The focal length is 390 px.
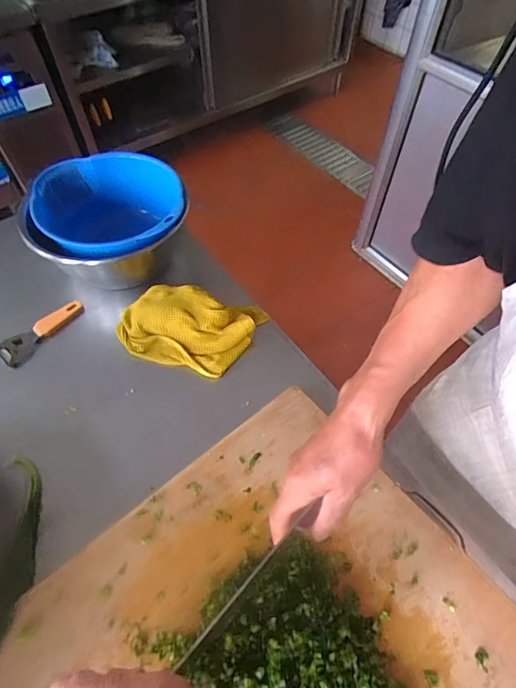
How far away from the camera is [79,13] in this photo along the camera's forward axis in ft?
6.402

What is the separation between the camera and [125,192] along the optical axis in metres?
0.764

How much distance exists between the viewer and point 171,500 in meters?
0.493

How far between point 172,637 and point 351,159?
97.29 inches

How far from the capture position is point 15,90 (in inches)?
68.93

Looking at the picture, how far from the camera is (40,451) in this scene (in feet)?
1.851

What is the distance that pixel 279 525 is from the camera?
38.7 centimetres

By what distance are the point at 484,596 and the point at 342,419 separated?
0.923ft

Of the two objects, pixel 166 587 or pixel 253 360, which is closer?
pixel 166 587

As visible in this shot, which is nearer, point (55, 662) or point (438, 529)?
point (55, 662)

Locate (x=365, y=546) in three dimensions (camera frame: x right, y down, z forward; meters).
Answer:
(0.128, 0.242, 0.467)

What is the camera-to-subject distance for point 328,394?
0.601m

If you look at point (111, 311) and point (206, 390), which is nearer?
point (206, 390)

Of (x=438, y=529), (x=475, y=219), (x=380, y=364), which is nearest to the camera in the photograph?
(x=475, y=219)

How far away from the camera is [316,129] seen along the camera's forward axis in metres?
2.604

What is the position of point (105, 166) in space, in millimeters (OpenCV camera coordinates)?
(-284, -331, 728)

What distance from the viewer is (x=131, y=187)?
0.757 meters

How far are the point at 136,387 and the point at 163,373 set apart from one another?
4.5cm

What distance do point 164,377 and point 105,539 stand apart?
0.238m

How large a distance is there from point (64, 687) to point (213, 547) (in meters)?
0.184

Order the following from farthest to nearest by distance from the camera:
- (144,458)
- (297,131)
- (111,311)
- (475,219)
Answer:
1. (297,131)
2. (111,311)
3. (144,458)
4. (475,219)

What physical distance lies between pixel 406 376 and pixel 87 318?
0.552 metres

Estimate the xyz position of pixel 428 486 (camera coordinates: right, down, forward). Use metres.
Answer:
(0.274, 0.230, 0.631)
